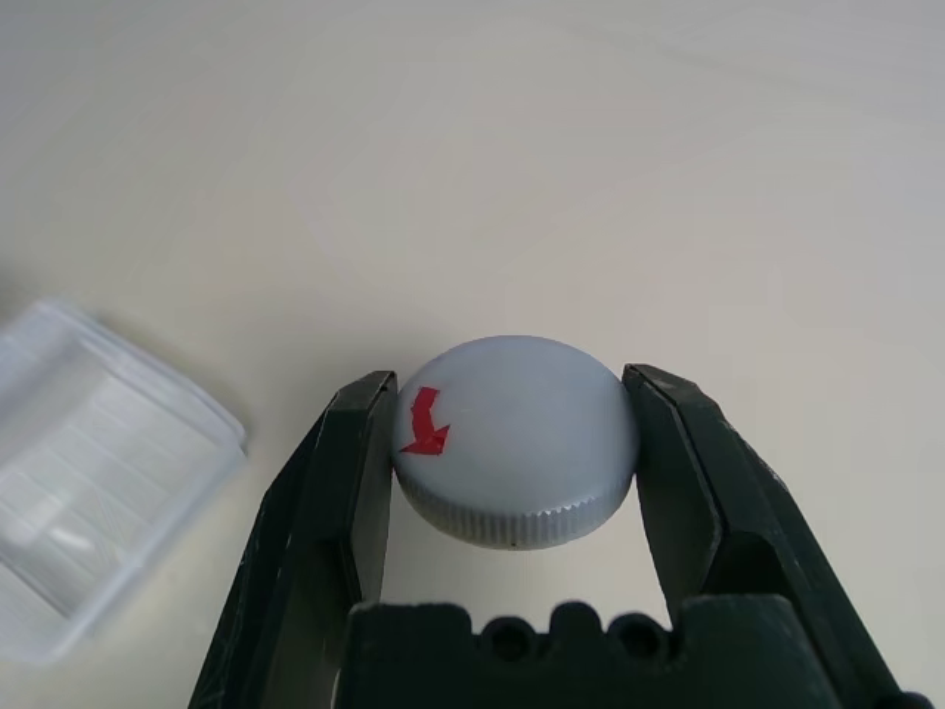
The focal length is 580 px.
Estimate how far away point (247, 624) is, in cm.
6.7
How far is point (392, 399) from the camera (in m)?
0.119
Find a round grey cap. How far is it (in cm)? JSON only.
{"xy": [516, 427], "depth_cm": 11.0}
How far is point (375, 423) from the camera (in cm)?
10.1
